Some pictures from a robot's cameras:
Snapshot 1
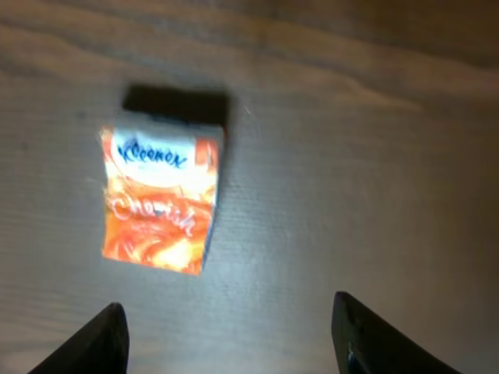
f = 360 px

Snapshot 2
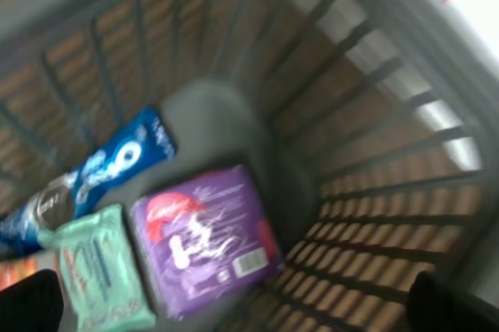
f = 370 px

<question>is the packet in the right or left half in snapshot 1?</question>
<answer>left</answer>
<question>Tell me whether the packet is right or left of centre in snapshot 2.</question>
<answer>left</answer>
